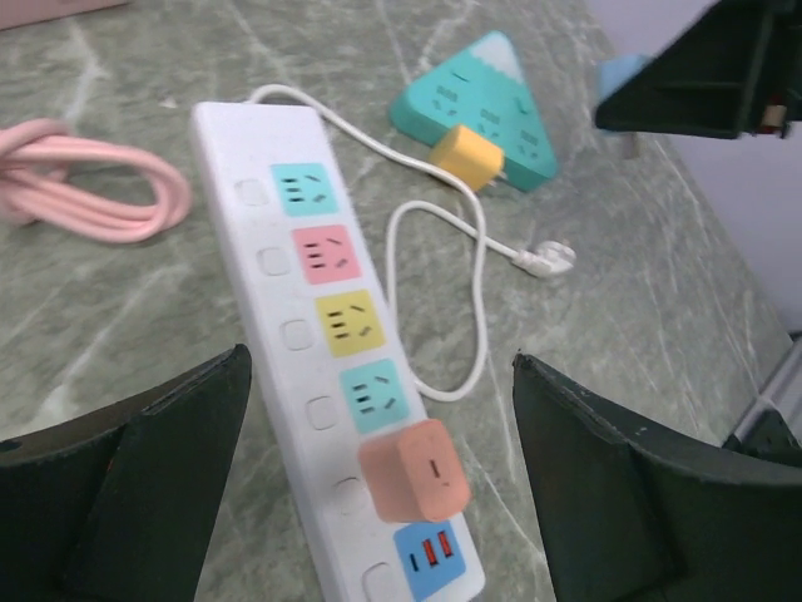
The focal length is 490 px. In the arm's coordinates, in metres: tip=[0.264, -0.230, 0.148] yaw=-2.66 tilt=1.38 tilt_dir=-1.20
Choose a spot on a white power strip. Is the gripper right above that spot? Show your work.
White power strip: pixel (330, 360)
Where the gripper would land: (260, 438)
Error right in the image ≈ 0.023 m
Error up in the image ≈ 0.037 m
Image right, in the arm's axes = (cos(yaw), sin(yaw)) = (cos(-2.66), sin(-2.66)) = (-0.886, -0.463)
Image up, in the arm's axes = (-sin(yaw), cos(yaw)) = (0.463, -0.886)
Move = error right · image right + error up · image up = 0.023 · (-0.886, -0.463) + 0.037 · (0.463, -0.886) = (-0.003, -0.043) m
New position = tip + move = (0.264, -0.230) + (-0.003, -0.043) = (0.261, -0.273) m
Length of the move = √((-0.003)² + (-0.043)²) = 0.043 m
Lined up (within 0.02 m)? 0.043 ≥ 0.02, so no
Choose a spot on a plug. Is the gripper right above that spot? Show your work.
Plug: pixel (416, 482)
Where the gripper would land: (260, 438)
Error right in the image ≈ 0.051 m
Error up in the image ≈ -0.025 m
Image right, in the arm's axes = (cos(yaw), sin(yaw)) = (cos(-2.66), sin(-2.66)) = (-0.886, -0.463)
Image up, in the arm's axes = (-sin(yaw), cos(yaw)) = (0.463, -0.886)
Move = error right · image right + error up · image up = 0.051 · (-0.886, -0.463) + (-0.025) · (0.463, -0.886) = (-0.057, -0.001) m
New position = tip + move = (0.264, -0.230) + (-0.057, -0.001) = (0.207, -0.231) m
Length of the move = √((-0.057)² + (-0.001)²) = 0.057 m
Lined up (within 0.02 m)? 0.057 ≥ 0.02, so no
